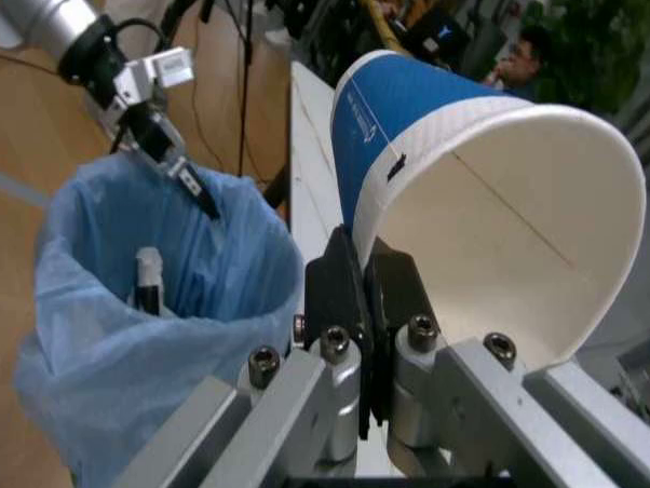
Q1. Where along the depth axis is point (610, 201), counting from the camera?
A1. ~4.7in.

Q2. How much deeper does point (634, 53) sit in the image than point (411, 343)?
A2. ~76.1in.

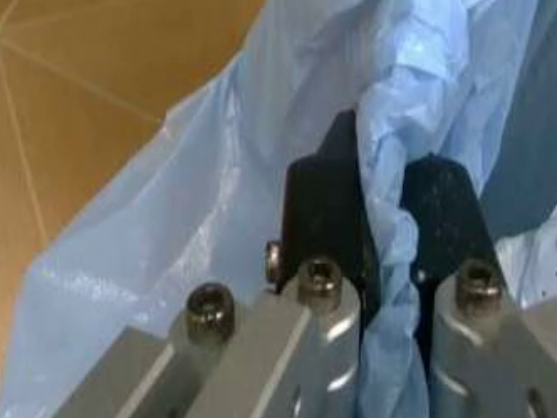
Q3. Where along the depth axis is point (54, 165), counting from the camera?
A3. ~12.8in.

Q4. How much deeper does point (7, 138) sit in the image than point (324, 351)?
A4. ~9.5in.

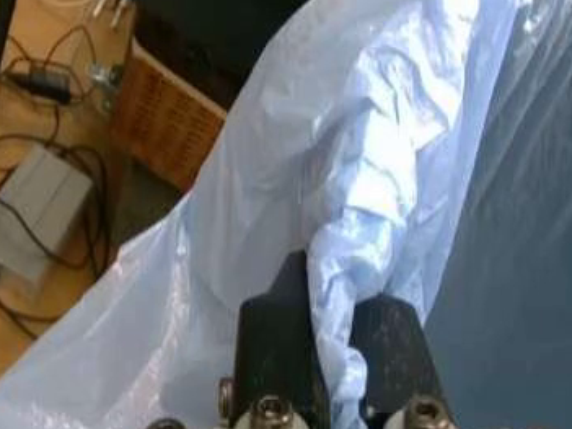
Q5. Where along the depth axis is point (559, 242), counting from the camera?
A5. ~7.7in.

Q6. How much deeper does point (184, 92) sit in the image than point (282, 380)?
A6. ~33.8in.

